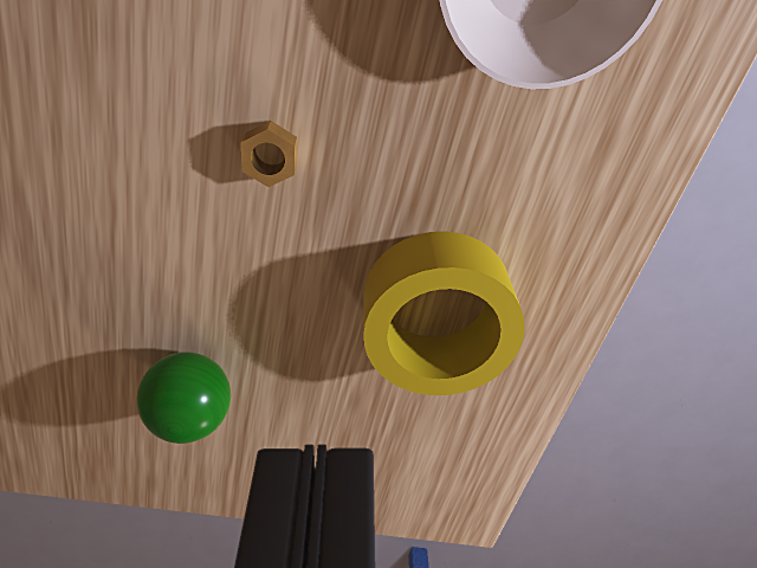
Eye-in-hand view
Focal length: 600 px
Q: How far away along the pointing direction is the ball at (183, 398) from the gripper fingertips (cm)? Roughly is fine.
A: 22
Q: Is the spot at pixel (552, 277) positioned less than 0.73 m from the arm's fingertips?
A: Yes.
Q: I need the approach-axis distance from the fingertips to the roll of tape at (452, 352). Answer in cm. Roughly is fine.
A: 26
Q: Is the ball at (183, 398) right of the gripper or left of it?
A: left
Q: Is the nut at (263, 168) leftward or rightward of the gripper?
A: left
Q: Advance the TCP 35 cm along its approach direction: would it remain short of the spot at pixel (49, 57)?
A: No.
